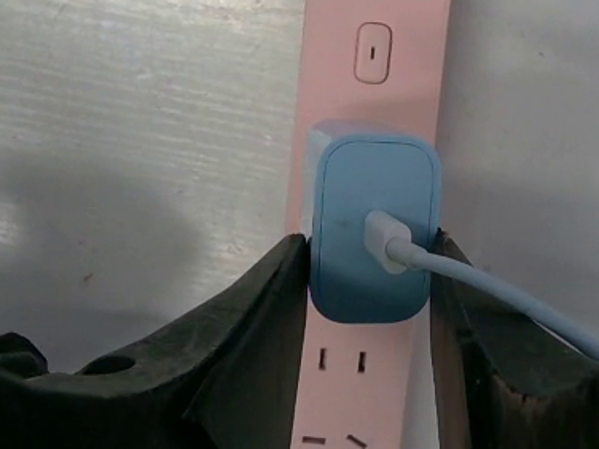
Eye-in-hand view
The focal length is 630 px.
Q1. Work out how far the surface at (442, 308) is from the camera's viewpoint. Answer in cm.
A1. 11.7

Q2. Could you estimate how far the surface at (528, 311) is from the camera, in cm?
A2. 9.7

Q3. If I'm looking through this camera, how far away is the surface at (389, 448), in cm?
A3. 21.1

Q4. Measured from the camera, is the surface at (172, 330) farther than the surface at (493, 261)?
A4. No.

